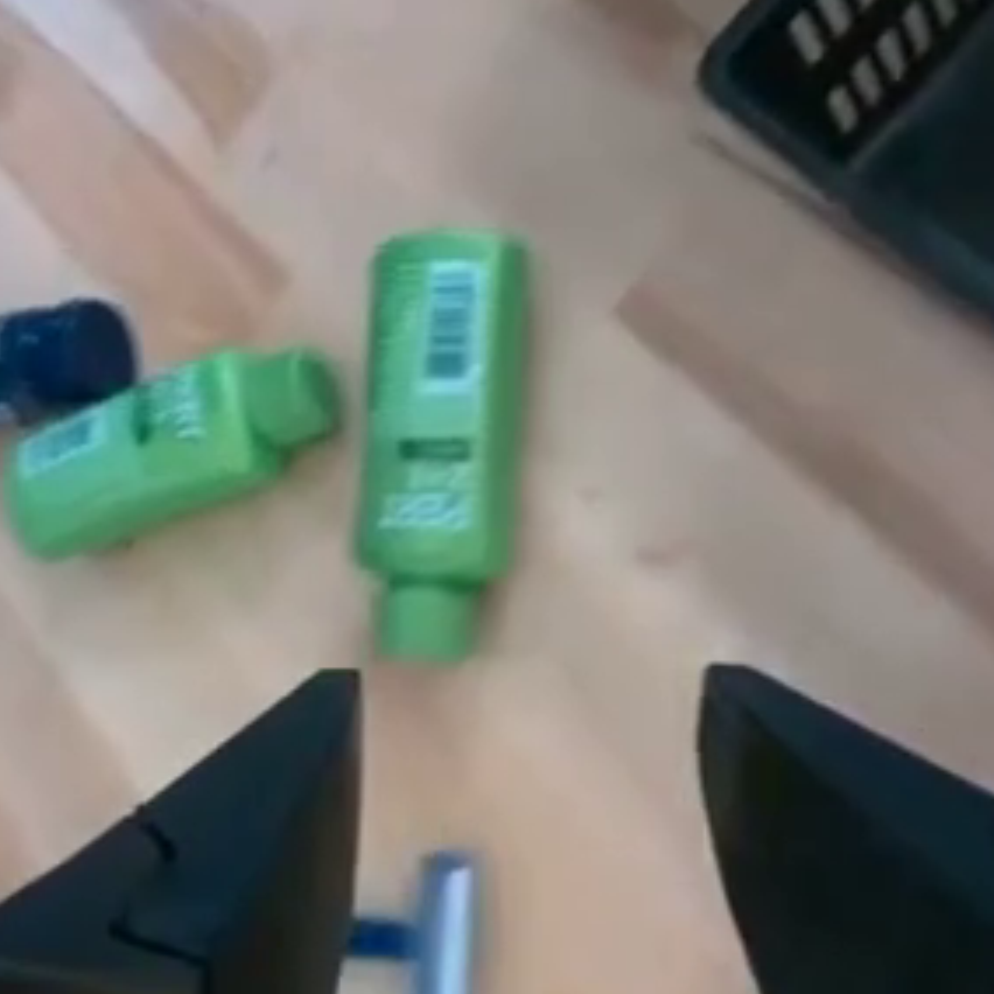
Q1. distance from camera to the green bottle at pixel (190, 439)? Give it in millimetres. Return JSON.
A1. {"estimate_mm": 287}

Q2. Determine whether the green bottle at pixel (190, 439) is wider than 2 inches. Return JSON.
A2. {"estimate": false}

